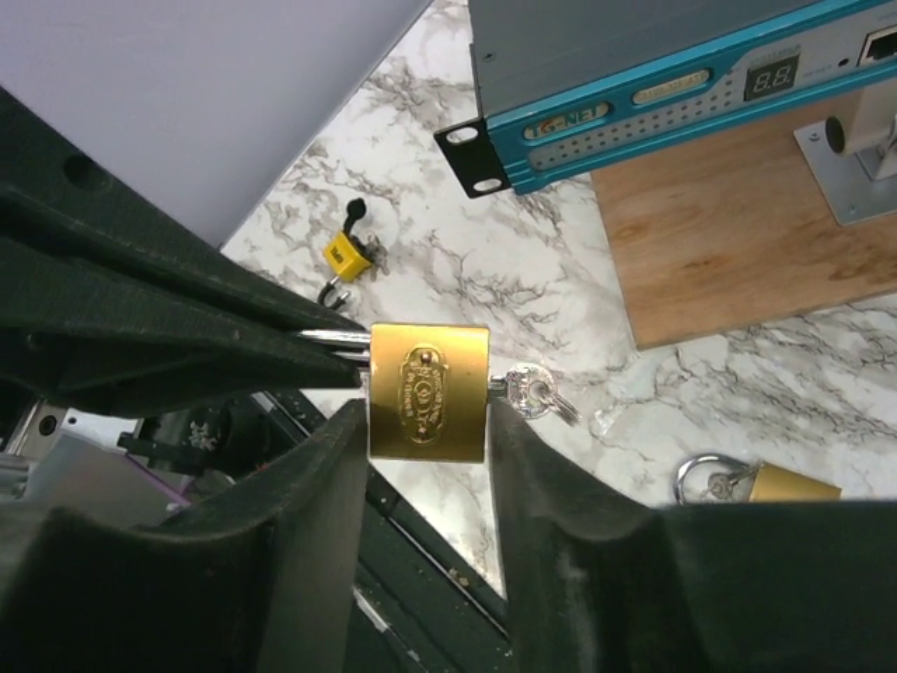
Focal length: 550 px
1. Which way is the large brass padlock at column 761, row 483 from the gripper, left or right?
Confirmed: right.
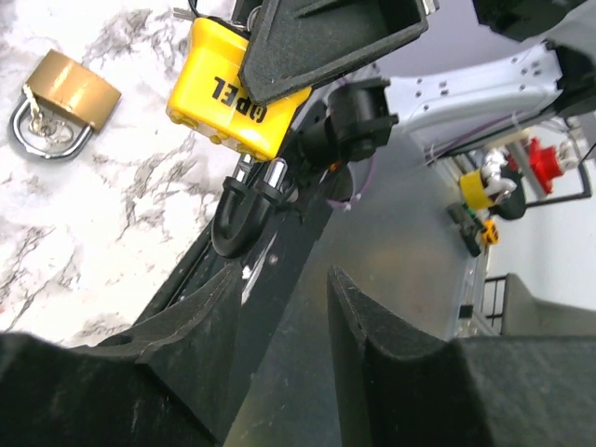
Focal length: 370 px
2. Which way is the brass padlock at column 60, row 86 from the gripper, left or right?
Confirmed: left.
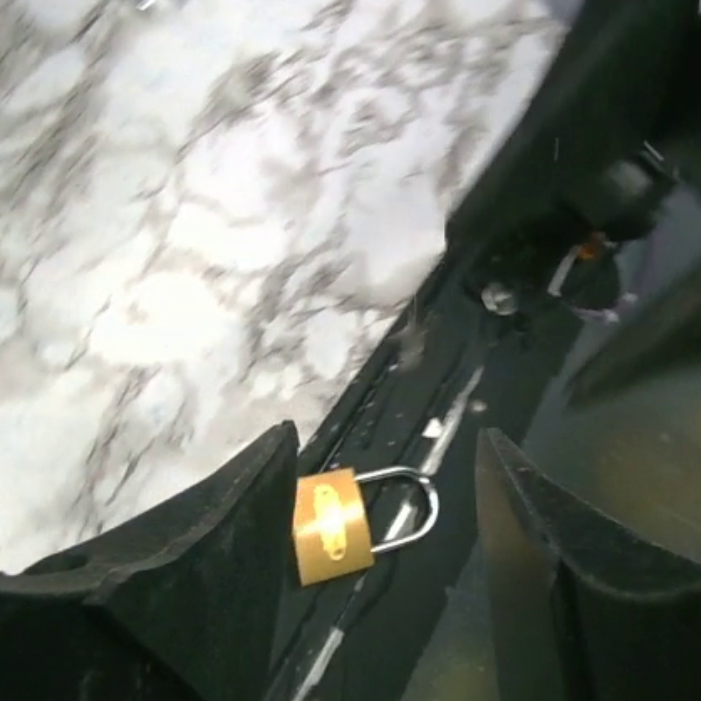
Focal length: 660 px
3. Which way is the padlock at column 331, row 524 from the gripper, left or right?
Confirmed: left.
